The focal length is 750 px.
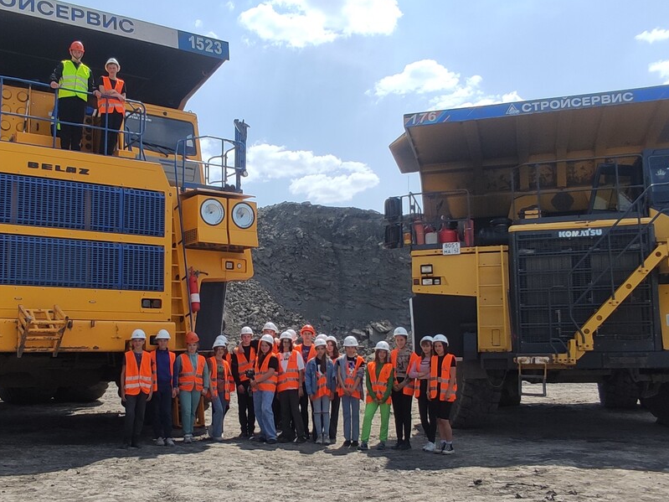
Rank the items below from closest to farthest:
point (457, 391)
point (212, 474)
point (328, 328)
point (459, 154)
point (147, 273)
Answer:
point (212, 474) → point (147, 273) → point (457, 391) → point (459, 154) → point (328, 328)

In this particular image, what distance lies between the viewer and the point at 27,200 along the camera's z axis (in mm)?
6591

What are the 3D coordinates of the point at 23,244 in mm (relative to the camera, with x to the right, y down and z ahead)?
(-2770, -60, 6512)

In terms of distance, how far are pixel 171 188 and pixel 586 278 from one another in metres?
4.57

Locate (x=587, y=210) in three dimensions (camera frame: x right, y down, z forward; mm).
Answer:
(3111, -487, 9657)

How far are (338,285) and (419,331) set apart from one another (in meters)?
21.6

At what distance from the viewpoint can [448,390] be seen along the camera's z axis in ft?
24.2

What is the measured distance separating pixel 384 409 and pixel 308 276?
2237 cm

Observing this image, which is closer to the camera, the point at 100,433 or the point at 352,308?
the point at 100,433

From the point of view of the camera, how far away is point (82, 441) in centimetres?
758

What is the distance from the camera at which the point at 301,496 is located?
5129 mm

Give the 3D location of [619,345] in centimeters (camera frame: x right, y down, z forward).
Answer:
(303, 102, 833)

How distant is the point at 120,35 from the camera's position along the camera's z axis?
7.96m

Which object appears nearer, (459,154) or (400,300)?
(459,154)

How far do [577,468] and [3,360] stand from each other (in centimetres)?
514

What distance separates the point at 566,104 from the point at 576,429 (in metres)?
3.97

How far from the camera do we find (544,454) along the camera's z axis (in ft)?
23.9

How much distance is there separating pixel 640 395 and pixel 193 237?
605cm

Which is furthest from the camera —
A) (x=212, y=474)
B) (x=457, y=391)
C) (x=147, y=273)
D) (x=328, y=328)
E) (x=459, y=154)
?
(x=328, y=328)

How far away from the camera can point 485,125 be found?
977 cm

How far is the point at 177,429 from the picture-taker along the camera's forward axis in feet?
27.8

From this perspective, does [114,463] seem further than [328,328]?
No

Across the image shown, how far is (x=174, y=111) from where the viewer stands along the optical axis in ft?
29.4
